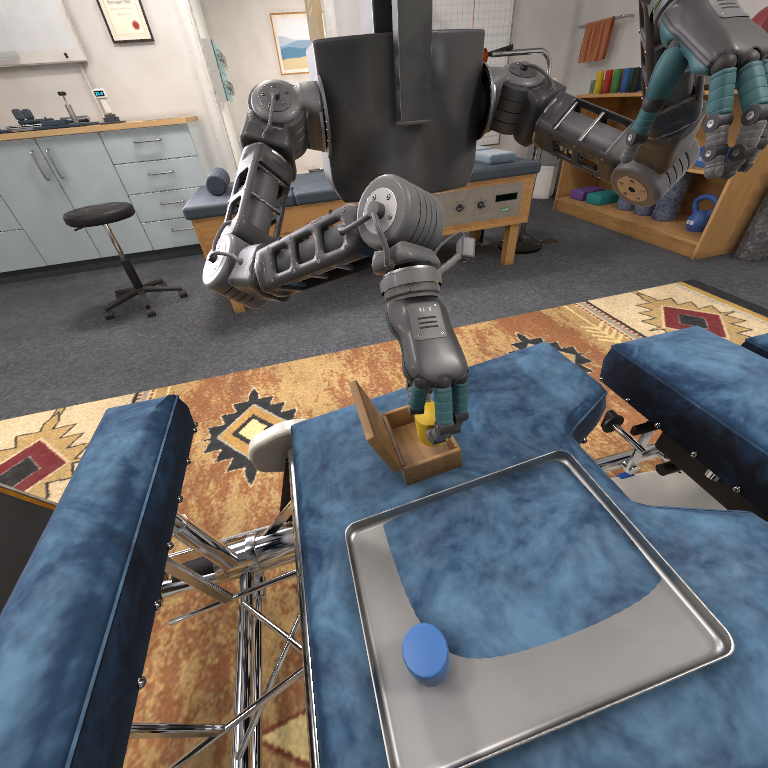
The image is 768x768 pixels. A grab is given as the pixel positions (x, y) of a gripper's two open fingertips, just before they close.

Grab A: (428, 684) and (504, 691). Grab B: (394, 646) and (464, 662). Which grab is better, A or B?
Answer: B

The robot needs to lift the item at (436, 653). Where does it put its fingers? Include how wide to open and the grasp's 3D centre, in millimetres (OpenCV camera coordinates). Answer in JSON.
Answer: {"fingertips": [[399, 677], [457, 640]], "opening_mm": 61, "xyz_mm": [41, 251, 325]}

